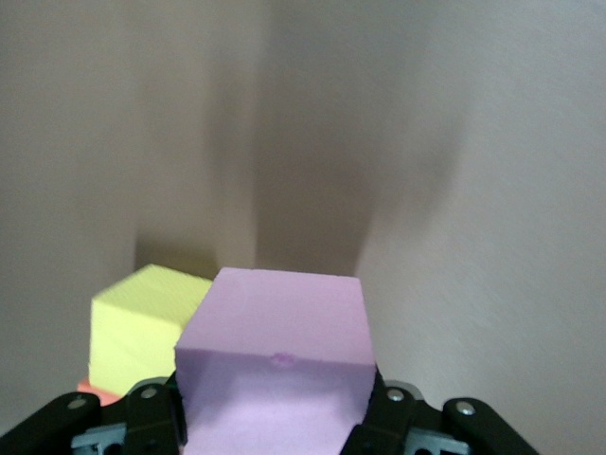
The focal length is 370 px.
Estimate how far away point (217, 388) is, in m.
0.11
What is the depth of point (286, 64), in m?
0.21
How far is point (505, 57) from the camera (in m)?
0.18
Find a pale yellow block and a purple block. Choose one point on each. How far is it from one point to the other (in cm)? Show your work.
Pale yellow block: at (139, 317), depth ≈ 20.6 cm
Purple block: at (276, 359), depth ≈ 11.0 cm
Difference across the image ≈ 8.6 cm
Depth difference = 20.6 - 11.0 = 9.6 cm
Straight-line distance = √(difference across the image² + depth difference²) = √(8.6² + 9.6²) = 12.9 cm
